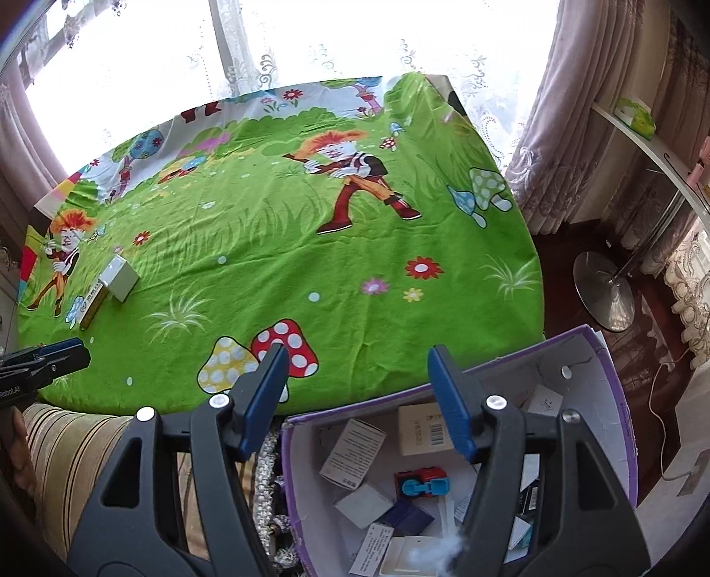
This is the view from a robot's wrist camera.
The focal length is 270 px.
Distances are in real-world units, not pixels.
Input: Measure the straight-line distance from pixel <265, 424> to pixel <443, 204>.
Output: They're about 287 mm apart.
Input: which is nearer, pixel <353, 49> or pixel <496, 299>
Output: The closer one is pixel <496, 299>.
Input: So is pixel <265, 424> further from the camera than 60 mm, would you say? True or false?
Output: true
